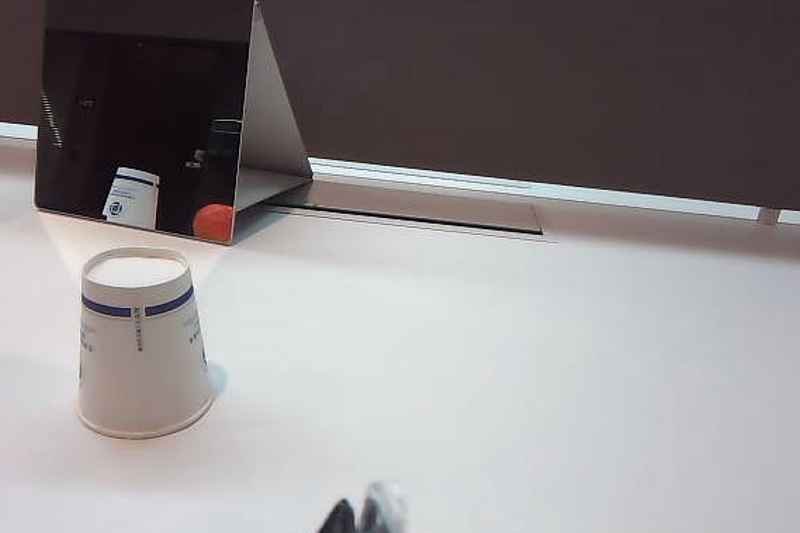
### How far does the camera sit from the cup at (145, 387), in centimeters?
34.0 cm

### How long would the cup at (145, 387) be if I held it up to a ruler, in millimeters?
103 mm

